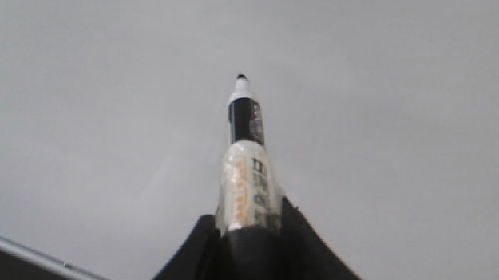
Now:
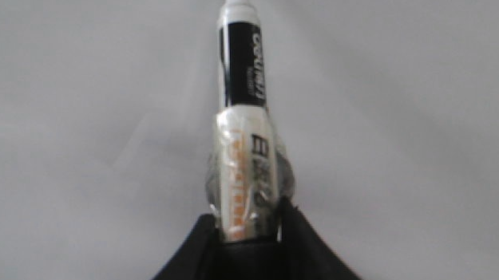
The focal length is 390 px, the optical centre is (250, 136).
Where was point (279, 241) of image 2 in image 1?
on the gripper
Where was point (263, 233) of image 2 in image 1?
on the gripper
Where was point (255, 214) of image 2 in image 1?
moved
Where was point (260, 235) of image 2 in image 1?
on the gripper
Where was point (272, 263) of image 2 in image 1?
on the gripper
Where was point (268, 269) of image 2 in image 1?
on the gripper
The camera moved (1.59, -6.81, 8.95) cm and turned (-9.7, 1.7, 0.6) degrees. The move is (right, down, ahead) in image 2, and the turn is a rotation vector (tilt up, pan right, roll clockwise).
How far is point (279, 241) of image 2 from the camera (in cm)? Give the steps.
Match in image 1: it moves with the camera, so can't triangulate
Estimated depth ≈ 10.0 cm
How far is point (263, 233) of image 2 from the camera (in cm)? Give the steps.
Match in image 1: it moves with the camera, so can't triangulate
Estimated depth ≈ 10.0 cm
